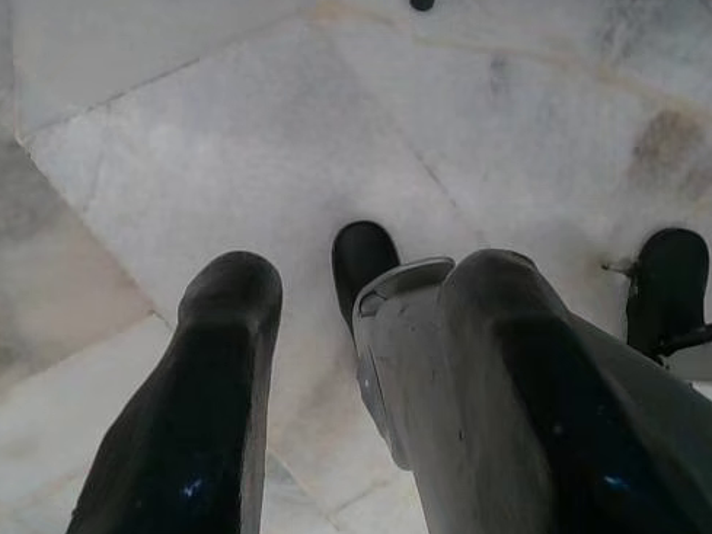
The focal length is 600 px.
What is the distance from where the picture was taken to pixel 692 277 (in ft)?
1.94

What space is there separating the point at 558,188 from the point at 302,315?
0.952ft

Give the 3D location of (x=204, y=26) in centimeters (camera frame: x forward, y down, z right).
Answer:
(56.9, -23.5, -14.8)

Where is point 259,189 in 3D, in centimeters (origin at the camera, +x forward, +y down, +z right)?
(59.5, -7.8, -9.7)

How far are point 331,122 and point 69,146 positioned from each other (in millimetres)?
265

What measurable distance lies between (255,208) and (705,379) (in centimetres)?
42.8

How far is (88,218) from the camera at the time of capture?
23.17 inches

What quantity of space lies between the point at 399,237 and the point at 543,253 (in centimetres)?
14.9

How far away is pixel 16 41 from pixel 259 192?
0.924 ft

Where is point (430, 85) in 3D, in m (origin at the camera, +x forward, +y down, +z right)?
(0.590, -0.180, 0.074)

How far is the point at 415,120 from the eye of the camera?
59.4 centimetres

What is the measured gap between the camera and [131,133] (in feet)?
1.90

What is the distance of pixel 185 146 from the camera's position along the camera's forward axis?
58.5cm

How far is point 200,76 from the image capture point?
0.58 metres

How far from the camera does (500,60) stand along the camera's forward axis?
0.59 metres

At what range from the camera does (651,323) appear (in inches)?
22.91

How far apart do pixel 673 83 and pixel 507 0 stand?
0.18m

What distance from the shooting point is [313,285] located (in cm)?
61.0
